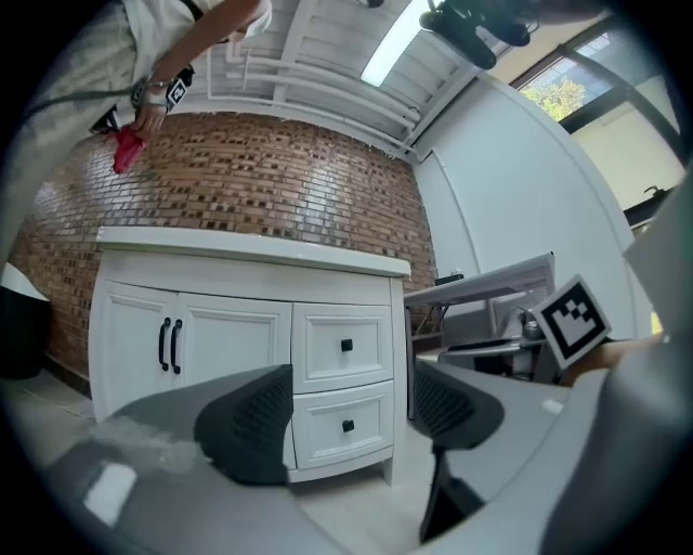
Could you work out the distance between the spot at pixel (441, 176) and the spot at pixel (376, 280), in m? 1.445 meters
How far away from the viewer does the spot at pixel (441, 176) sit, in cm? 125.3 centimeters
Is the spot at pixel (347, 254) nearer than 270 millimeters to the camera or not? no
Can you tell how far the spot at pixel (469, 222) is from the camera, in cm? 104.6 centimeters
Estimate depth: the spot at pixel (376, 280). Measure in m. 0.503 meters
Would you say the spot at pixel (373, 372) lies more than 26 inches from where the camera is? no
